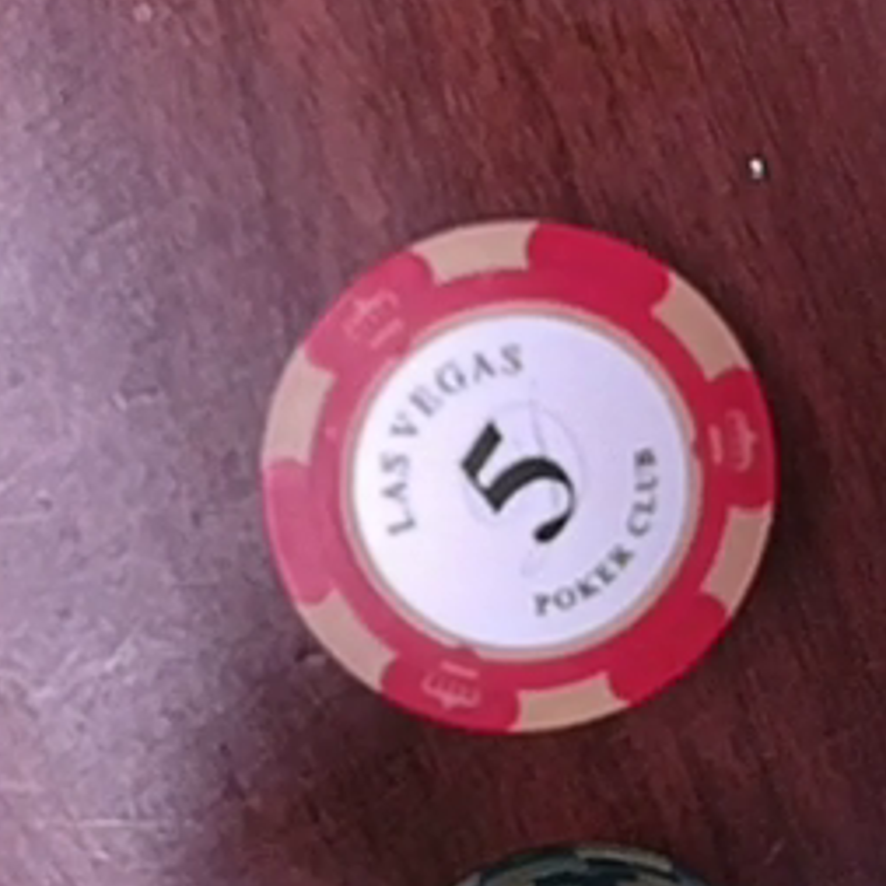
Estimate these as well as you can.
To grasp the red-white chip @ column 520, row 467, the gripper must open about 4 centimetres.
